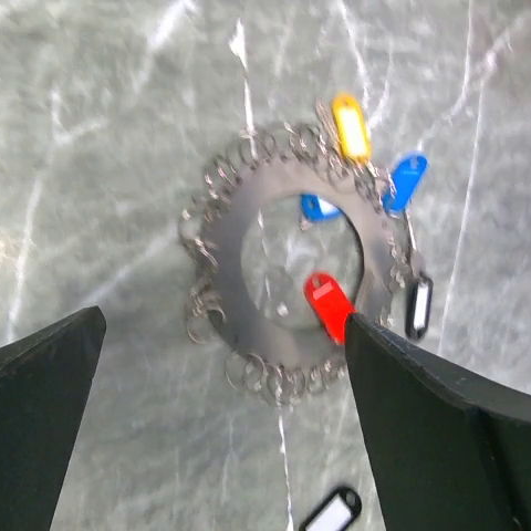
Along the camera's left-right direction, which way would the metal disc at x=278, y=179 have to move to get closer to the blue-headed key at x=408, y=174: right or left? right
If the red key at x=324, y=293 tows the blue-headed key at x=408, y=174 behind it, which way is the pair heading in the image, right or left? left
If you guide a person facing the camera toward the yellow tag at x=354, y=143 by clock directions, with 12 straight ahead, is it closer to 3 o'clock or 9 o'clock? 9 o'clock
